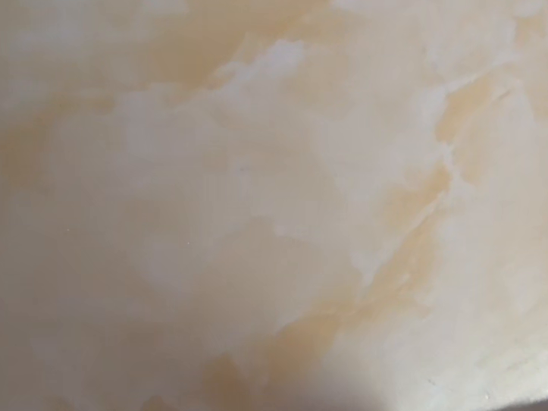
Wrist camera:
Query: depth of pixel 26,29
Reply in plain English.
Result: Looking through the camera, pixel 26,29 is about 9.2 cm away.
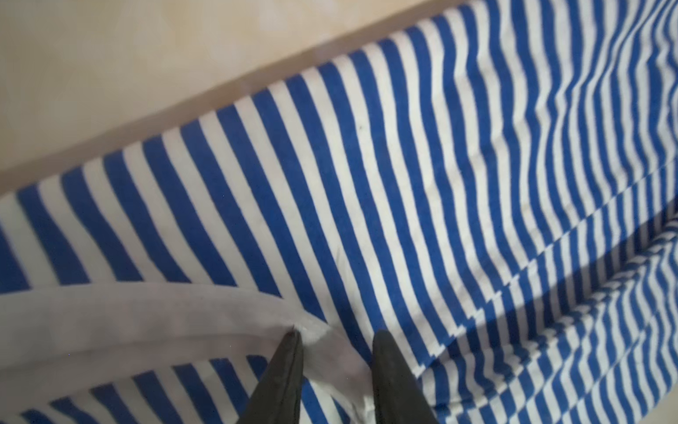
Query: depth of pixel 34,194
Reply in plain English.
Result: Looking through the camera, pixel 34,194 is about 6.9 cm away.
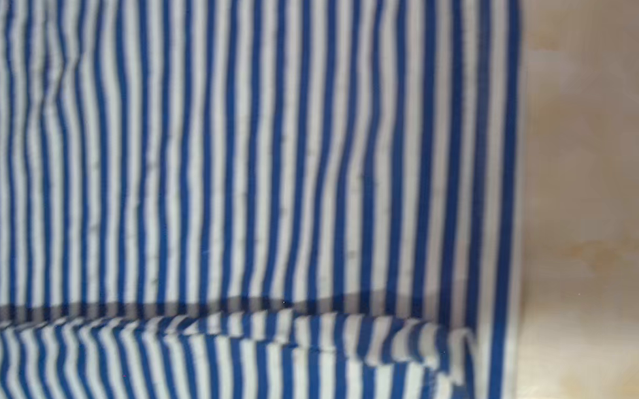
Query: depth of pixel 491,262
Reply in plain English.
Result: Looking through the camera, pixel 491,262 is about 13.3 cm away.
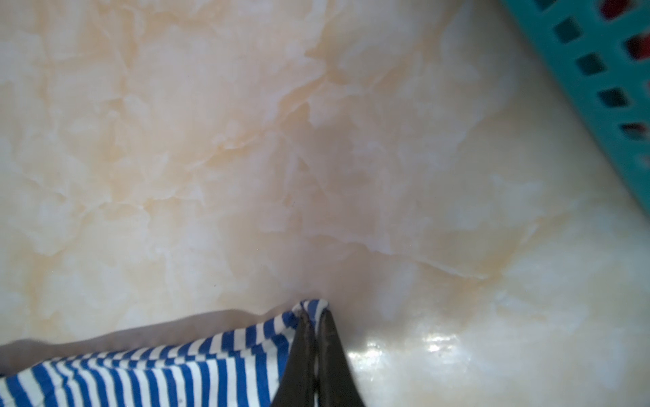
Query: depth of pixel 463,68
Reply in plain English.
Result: Looking through the camera, pixel 463,68 is about 8.4 cm away.
